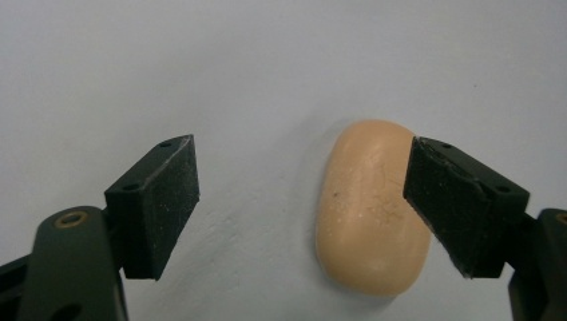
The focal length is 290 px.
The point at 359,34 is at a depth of 21 centimeters.
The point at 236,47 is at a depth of 19 centimeters.
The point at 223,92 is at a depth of 18 centimeters.
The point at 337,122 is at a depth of 18 centimeters.
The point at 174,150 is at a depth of 9 centimeters.
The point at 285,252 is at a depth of 15 centimeters.
